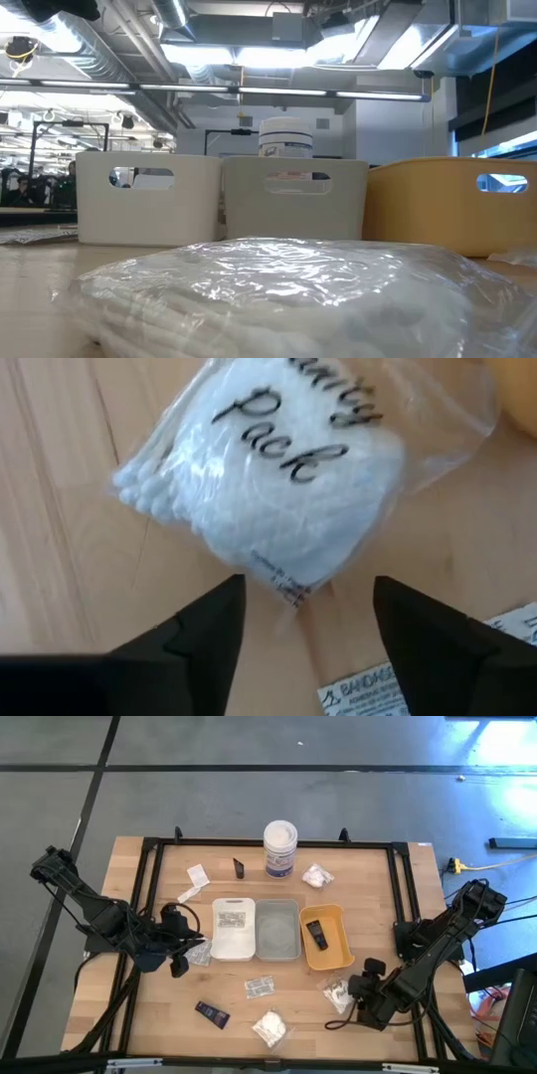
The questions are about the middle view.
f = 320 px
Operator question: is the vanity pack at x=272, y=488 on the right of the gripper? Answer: Nope
